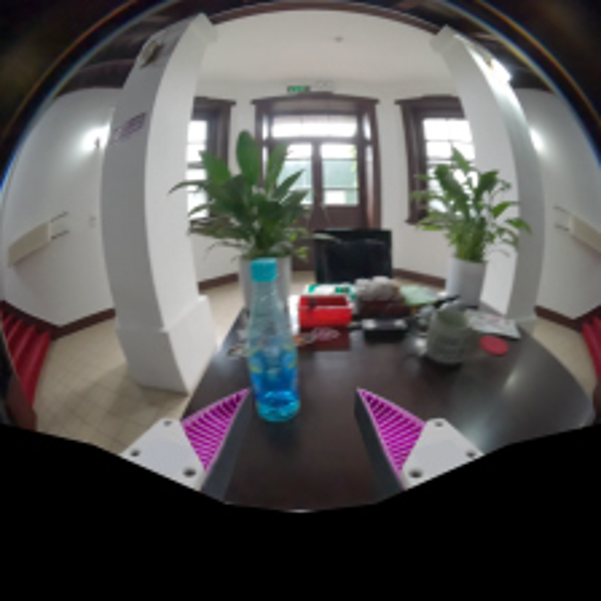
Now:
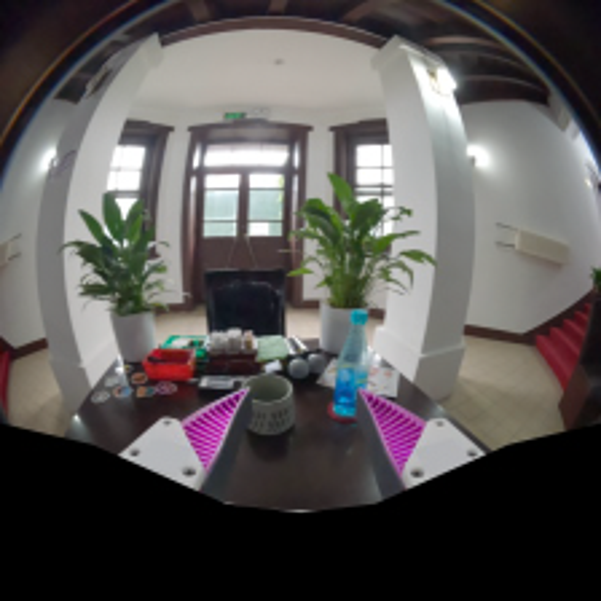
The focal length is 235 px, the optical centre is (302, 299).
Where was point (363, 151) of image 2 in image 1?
[430, 125]
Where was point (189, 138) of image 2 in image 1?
[254, 110]
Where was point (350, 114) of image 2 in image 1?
[412, 89]
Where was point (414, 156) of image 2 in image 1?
[492, 139]
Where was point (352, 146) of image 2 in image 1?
[419, 119]
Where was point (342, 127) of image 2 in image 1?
[406, 101]
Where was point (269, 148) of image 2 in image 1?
[337, 120]
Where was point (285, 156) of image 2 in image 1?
[354, 128]
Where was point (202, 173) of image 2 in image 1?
[272, 143]
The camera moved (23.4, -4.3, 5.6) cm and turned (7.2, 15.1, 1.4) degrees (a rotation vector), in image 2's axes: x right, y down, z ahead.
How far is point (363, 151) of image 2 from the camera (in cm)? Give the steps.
Same point in image 1: (430, 125)
Lens distortion: too large to triangulate
Estimated depth ~ 317.6 cm
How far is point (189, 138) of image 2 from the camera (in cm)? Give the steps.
Same point in image 1: (254, 110)
Lens distortion: too large to triangulate
Estimated depth ~ 267.1 cm
